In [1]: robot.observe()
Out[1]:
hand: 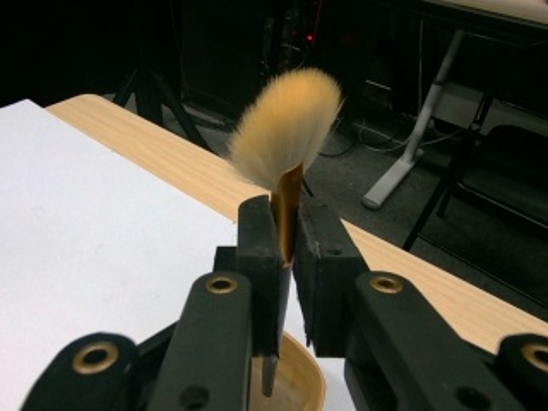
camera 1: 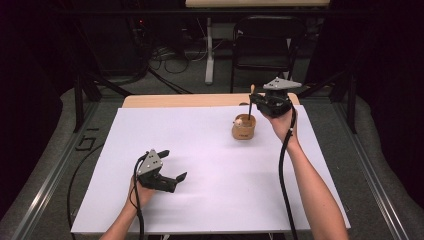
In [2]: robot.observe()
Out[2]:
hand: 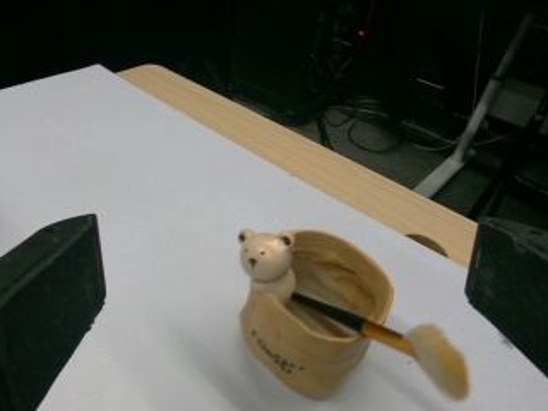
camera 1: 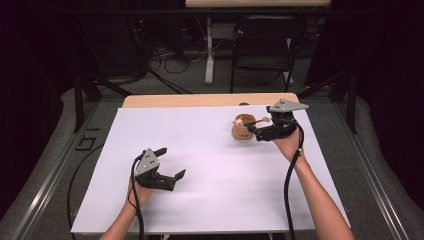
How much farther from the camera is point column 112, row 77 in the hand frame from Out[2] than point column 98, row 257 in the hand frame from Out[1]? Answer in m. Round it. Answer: 0.2 m.
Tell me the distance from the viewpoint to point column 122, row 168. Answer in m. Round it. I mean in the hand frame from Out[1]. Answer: Around 0.4 m.
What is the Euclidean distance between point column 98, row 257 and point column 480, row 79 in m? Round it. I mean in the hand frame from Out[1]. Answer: Around 1.4 m.
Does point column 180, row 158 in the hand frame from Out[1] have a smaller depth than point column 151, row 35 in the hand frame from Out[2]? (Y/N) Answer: Y.
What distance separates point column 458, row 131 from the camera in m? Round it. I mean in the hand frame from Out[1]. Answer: Around 1.6 m.
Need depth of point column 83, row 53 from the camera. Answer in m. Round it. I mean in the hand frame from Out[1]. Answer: Around 1.2 m.
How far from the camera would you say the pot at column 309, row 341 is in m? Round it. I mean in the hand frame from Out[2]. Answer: Around 0.2 m.
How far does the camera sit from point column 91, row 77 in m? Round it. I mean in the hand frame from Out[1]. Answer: Around 1.3 m.
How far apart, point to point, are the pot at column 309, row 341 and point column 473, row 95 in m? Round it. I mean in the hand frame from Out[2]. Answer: Around 1.8 m.
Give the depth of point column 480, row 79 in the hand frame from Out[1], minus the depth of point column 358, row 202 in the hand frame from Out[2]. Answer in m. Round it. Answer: 0.9 m.
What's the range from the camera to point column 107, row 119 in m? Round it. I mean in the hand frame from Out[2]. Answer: Around 0.5 m.
